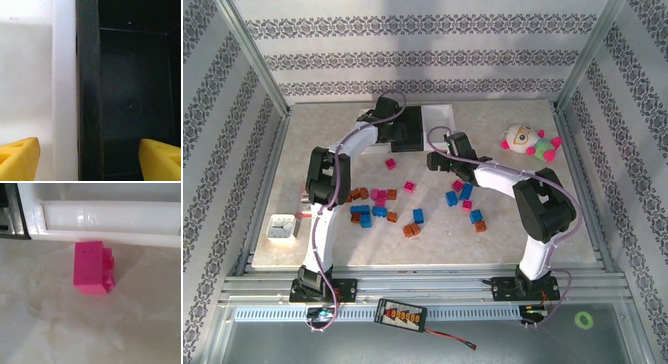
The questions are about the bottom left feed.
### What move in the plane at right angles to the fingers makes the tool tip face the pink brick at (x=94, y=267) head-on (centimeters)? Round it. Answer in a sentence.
To line the gripper up with the pink brick at (x=94, y=267), it should move 1 centimetre to the right and 1 centimetre up.

